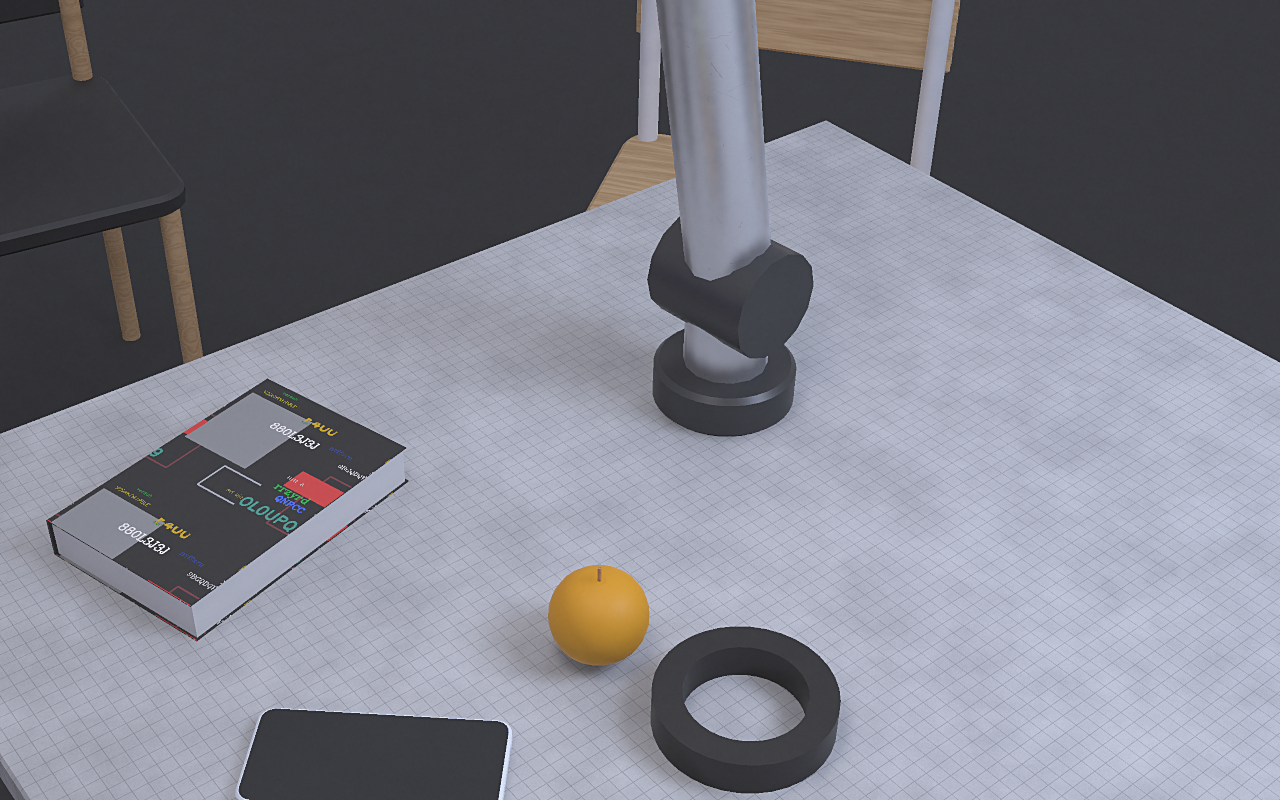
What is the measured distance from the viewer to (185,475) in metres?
1.136

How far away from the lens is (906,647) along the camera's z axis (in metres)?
1.064

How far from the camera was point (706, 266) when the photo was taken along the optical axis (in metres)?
1.169

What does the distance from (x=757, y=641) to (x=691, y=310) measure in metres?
0.271

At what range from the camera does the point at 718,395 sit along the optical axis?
1.217 metres

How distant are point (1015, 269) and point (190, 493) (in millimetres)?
717

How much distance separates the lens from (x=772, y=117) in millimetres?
3409

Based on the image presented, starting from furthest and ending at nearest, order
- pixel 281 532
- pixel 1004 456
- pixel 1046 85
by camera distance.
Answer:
1. pixel 1046 85
2. pixel 1004 456
3. pixel 281 532

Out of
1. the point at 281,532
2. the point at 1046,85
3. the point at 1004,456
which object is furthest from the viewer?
the point at 1046,85

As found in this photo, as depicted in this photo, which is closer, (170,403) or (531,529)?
(531,529)

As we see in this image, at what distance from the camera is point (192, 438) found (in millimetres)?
1169

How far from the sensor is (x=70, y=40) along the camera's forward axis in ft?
7.894

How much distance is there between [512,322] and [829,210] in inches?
13.10

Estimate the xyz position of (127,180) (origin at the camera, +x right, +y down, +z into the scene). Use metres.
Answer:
(-0.676, -0.289, 2.212)

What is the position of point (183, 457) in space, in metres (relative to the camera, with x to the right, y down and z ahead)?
(-0.313, 0.039, 1.151)

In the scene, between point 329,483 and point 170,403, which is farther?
point 170,403

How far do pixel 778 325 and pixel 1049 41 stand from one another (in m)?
2.767

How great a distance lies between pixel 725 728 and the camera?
39.59 inches

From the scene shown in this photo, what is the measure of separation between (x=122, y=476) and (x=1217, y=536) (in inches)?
29.53

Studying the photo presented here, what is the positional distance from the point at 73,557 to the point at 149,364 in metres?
1.622

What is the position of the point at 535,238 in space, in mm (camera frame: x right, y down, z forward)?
(-91, -140, 1455)

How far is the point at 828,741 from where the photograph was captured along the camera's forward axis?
0.977 meters
